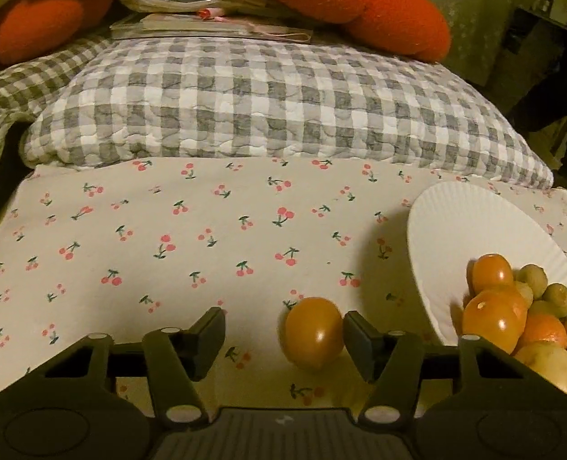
the point at (260, 41) depth value = 0.343 m
dist the point at (170, 395) to the cherry-print cloth seen at (167, 246) = 0.160 m
farther from camera (the point at (170, 395) vs the paper plate seen at (465, 227)) = The paper plate seen at (465, 227)
the orange tomato seen at (314, 338) depth = 0.157 m
distance from camera to the point at (542, 302) = 0.183 m
the cherry-print cloth seen at (167, 246) depth (from camera) = 0.213 m
